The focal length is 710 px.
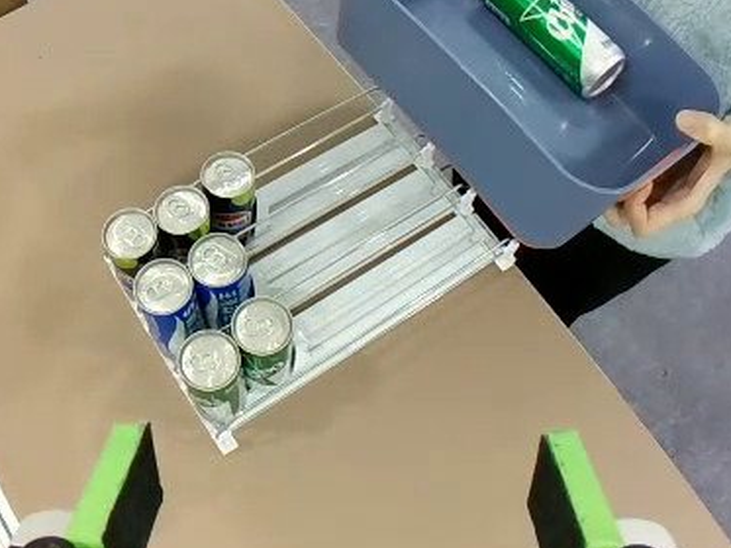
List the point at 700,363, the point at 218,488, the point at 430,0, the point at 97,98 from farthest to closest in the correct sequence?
the point at 700,363, the point at 97,98, the point at 218,488, the point at 430,0

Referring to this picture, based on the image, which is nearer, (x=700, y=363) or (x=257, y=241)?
(x=257, y=241)

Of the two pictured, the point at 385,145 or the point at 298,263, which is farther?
the point at 385,145

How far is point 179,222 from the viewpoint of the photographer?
62.6 cm

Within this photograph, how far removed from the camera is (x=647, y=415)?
1699 millimetres

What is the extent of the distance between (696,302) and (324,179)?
4.719 ft

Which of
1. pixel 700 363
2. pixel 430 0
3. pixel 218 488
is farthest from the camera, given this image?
pixel 700 363

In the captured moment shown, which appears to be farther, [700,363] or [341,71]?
[700,363]

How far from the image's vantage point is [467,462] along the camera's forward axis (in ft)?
2.262

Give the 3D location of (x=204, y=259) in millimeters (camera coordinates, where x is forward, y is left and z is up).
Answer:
(595, 137, 12)

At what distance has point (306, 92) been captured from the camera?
33.47 inches

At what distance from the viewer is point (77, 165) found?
77.6 centimetres

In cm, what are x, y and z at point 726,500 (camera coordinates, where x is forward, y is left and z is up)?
(163.4, -95.2, -60.0)

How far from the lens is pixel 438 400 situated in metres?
0.713

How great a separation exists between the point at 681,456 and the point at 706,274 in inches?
21.12

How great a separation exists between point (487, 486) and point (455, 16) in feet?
1.476

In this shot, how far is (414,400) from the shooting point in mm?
710

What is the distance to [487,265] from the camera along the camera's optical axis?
0.776 m

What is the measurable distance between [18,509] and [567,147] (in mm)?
611

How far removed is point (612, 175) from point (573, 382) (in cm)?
27.9

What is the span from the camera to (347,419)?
69.5cm

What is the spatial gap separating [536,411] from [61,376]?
494 mm

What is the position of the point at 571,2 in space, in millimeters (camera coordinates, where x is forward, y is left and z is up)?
(551, -176, 228)
